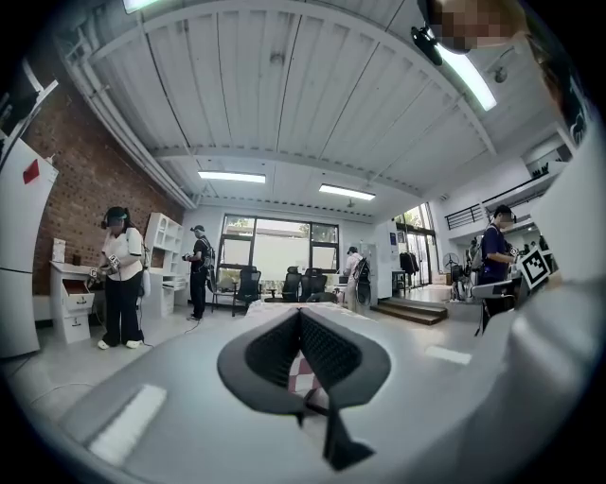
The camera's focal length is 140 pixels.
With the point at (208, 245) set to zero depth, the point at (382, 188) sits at 0.55 m.
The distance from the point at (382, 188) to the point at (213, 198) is 4.37 m.
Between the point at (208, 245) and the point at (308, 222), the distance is 2.94 m.
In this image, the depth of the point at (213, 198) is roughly 3.60 m.
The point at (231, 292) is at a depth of 3.18 m.
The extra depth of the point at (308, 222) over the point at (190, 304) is 1.63 m.
